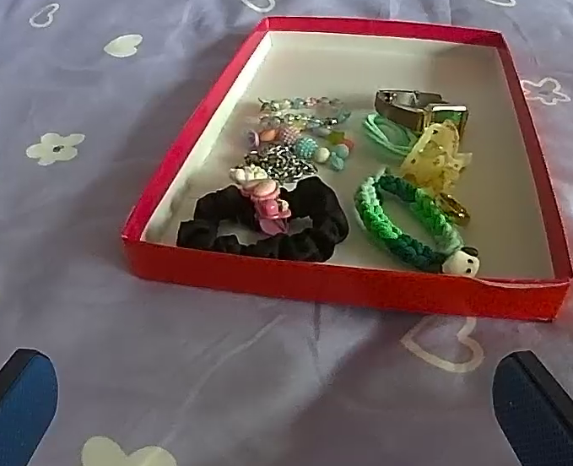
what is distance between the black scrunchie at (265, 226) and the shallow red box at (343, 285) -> 5.4 centimetres
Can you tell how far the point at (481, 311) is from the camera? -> 22.3 centimetres
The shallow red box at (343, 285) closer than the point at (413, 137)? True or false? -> true
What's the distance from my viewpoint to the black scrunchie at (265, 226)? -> 26.0 centimetres
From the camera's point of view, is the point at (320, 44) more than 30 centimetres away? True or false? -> true
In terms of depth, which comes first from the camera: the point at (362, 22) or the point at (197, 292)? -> the point at (197, 292)
